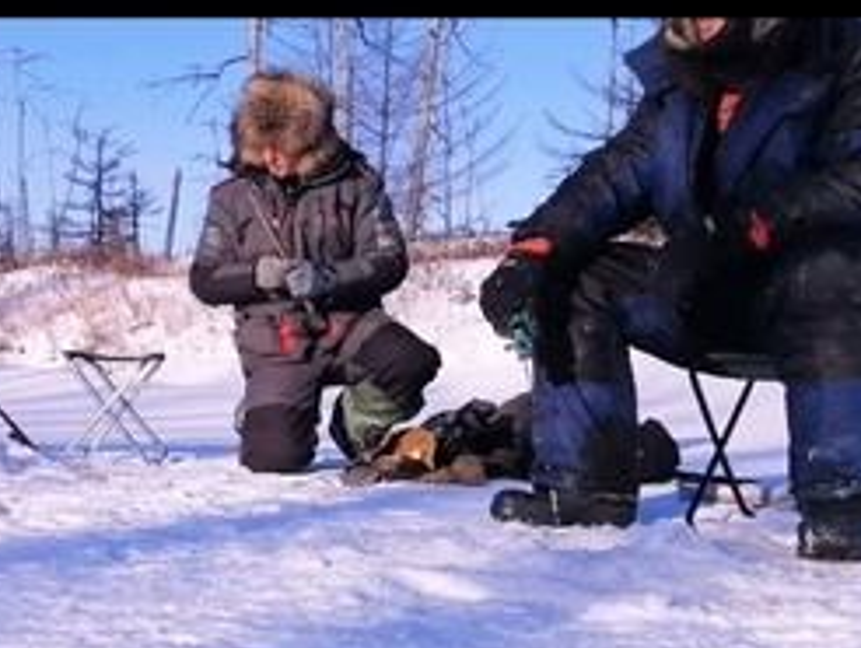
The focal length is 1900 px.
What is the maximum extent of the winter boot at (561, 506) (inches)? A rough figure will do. Roughly 11 in.
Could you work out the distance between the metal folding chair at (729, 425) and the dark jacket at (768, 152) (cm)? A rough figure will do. Roughly 76 cm.
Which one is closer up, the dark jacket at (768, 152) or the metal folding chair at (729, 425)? The dark jacket.
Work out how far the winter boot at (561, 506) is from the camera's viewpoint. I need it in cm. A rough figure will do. Roughly 385 cm.
